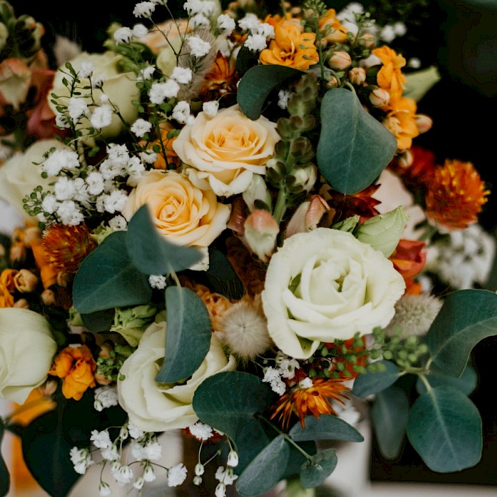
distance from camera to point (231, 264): 55.1 centimetres
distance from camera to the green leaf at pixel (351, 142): 52.5 centimetres
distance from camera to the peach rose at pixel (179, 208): 52.5 centimetres
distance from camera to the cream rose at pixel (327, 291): 50.6 centimetres
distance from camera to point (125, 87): 56.7 centimetres
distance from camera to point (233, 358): 53.9 centimetres
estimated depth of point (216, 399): 52.4 centimetres
